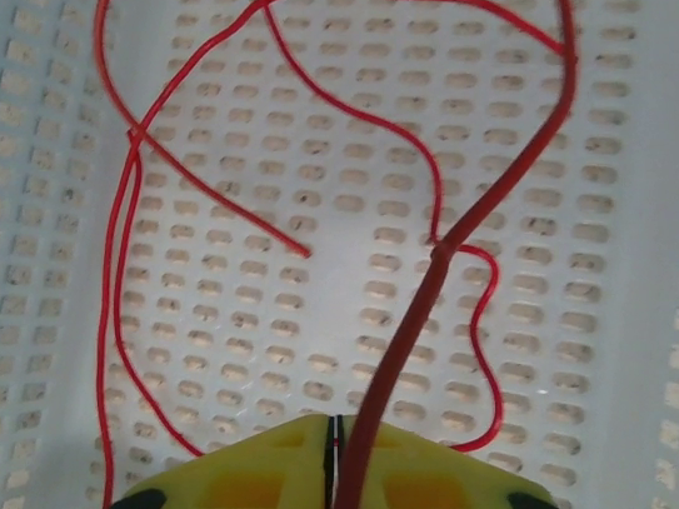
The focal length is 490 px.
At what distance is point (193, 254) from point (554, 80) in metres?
0.14

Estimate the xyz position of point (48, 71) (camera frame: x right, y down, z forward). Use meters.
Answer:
(-0.102, -0.064, 0.167)

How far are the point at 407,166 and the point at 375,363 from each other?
6.8 centimetres

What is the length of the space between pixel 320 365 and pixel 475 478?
0.357 ft

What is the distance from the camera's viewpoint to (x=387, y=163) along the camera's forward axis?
170 mm

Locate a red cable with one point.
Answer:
(429, 289)

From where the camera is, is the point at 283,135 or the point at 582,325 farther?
the point at 283,135

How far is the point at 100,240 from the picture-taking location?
0.19 metres

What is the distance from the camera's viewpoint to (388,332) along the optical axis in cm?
16.5

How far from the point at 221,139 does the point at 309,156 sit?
0.117ft

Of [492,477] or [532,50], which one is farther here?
[532,50]

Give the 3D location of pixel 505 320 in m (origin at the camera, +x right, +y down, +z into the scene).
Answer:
(0.054, 0.021, 0.158)

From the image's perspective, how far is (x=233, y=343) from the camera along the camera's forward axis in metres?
0.18

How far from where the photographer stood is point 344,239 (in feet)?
0.56

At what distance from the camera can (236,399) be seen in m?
0.18

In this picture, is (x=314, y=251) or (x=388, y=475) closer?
(x=388, y=475)

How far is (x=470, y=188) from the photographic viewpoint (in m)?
0.16

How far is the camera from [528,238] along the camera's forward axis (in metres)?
0.16
